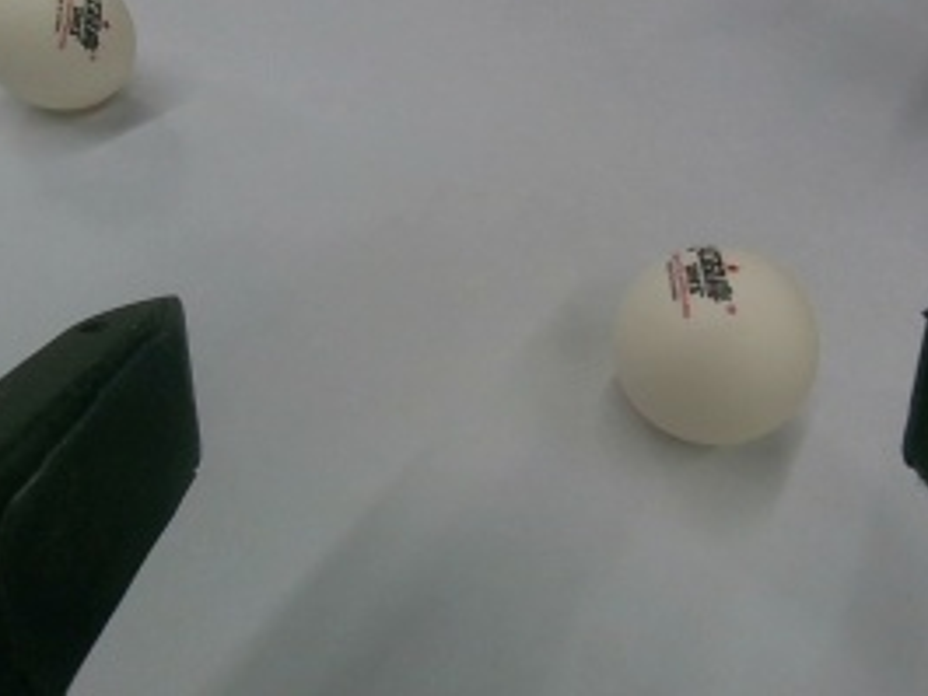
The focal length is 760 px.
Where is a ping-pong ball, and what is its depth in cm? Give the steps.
Pixel: (716, 330)
Endpoints: (614, 344), (817, 344)
Span in the image = 817 - 614 = 203 px
Real span ≈ 3.8 cm
Depth = focal length * real span / span in the image = 760 * 3.8 / 203 = 14.2 cm
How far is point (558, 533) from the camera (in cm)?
14.3
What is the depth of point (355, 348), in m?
0.169
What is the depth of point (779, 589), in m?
0.140
